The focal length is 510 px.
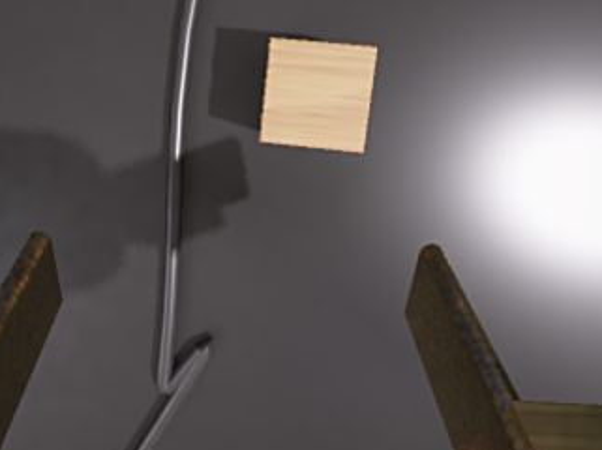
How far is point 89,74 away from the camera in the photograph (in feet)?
0.607

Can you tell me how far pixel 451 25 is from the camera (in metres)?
0.187

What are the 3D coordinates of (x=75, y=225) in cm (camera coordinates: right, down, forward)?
(-9.4, 0.0, 20.2)

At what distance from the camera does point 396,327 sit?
217mm

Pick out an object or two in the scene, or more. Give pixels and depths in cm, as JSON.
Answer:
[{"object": "block", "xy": [317, 94], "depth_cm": 15.9}]

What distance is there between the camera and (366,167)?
20.0 cm

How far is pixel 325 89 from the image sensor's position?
0.520ft

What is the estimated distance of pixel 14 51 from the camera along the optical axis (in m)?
0.181

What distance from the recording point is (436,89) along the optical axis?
19.3 centimetres

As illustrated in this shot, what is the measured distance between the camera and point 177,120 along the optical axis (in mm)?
185
